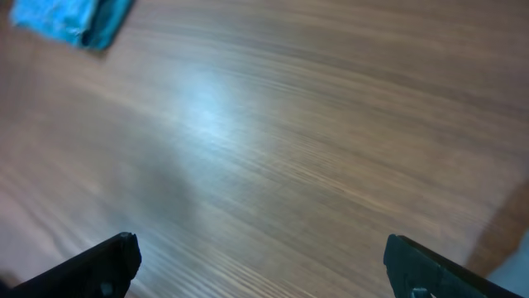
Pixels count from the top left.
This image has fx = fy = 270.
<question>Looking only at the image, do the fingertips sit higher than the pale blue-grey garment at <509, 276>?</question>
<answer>yes</answer>
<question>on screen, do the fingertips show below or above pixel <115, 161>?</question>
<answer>below</answer>
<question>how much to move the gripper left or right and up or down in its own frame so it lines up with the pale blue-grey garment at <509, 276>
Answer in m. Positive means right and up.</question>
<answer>(0.241, -0.150)</answer>
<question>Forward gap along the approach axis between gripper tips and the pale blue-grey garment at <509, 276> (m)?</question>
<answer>0.115</answer>
